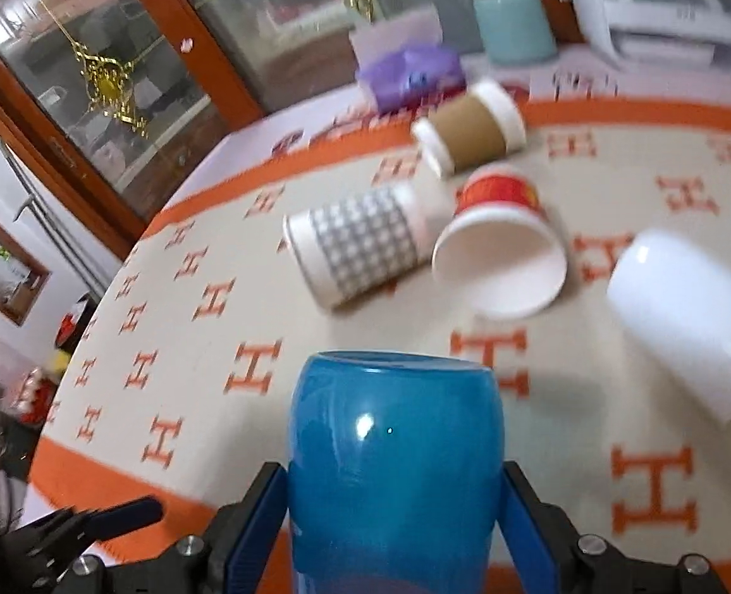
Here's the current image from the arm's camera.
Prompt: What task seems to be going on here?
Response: Picking up or moving cups

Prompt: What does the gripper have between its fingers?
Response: It is holding a shiny blue cup-like object.

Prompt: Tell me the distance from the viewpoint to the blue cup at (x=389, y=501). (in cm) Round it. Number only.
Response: 9

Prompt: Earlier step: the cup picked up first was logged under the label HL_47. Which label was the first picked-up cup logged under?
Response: It was logged under the label HL_47.

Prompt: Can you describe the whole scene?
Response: A black gripper holds a shiny blue cup-like object above a table covered with a beige and orange cloth patterned with the letter H. Several cups lie on their sides on the cloth, including a checked one, a brown and white one and a red and white one. Behind them are a purple packet, a pale green container and wood-framed glass panels with a gold ornament hanging in front.

